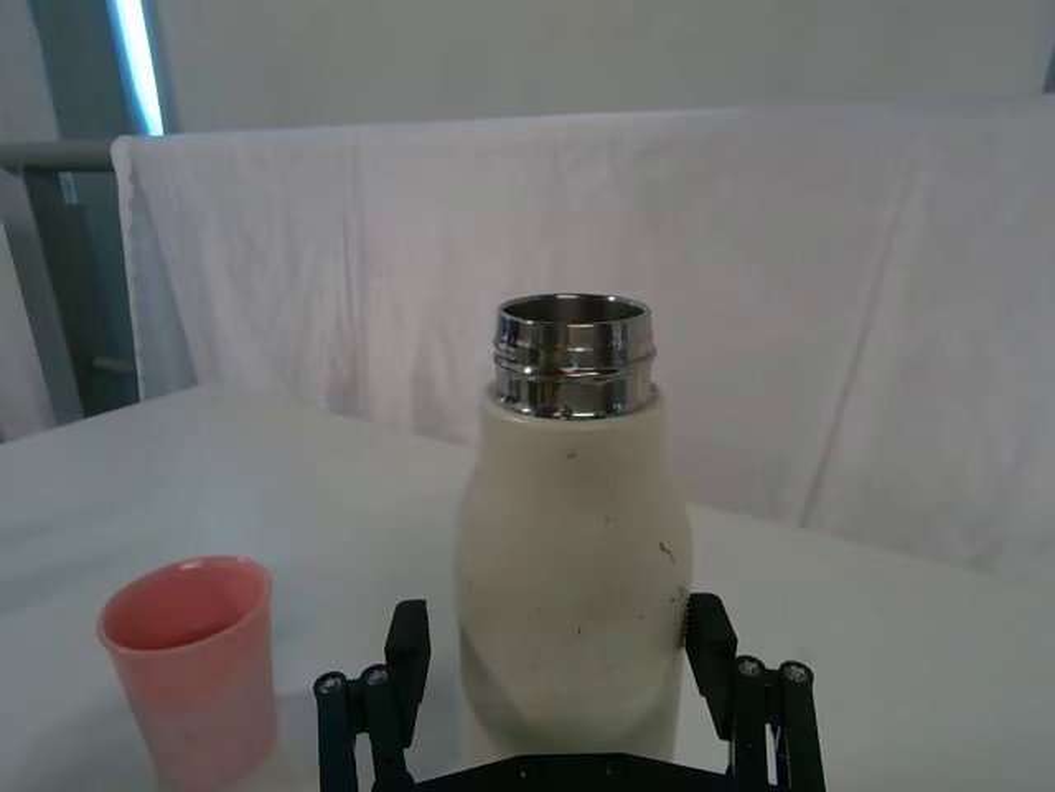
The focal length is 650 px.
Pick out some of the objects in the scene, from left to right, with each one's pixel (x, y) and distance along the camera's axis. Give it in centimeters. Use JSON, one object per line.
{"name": "pink cup", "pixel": [188, 642], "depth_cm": 30.3}
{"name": "white metal bottle", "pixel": [574, 550], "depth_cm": 15.0}
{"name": "white cloth", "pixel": [848, 302], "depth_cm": 48.1}

